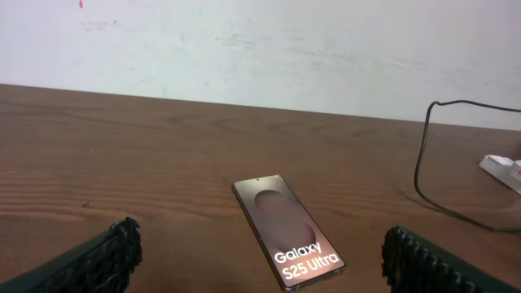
In gripper coordinates, the offset from the fingertips to the phone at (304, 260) is 4.5 cm to the right, 15.7 cm down and 12.6 cm forward.
